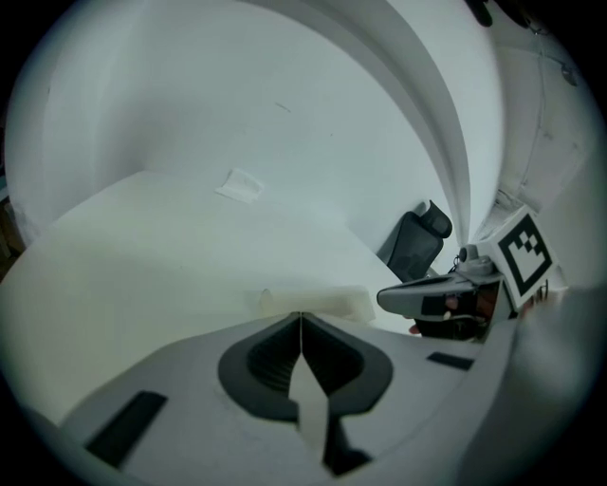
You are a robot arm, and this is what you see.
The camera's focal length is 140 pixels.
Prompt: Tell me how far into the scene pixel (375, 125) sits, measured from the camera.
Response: 0.416 m.

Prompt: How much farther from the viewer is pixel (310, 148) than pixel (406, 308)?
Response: 0.289 m.

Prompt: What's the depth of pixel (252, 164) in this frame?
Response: 0.385 m.

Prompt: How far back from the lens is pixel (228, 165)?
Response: 0.361 m.

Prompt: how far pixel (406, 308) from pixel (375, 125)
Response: 0.611 m.

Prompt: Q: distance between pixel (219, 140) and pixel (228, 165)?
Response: 0.075 m.

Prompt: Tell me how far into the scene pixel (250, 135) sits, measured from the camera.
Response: 0.334 m.

